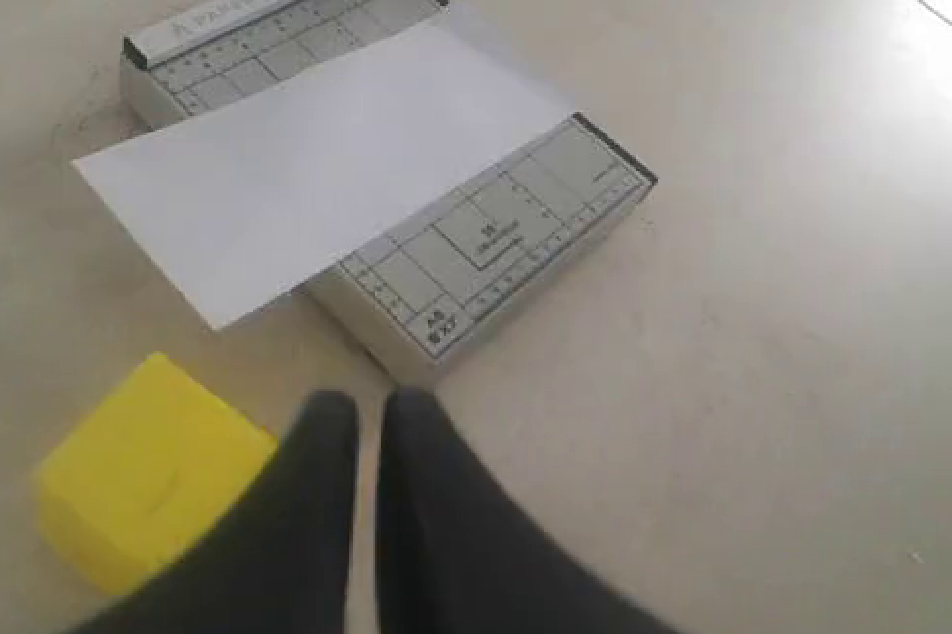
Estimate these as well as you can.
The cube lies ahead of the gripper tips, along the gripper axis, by 18.9cm.
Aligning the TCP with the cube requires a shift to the left.
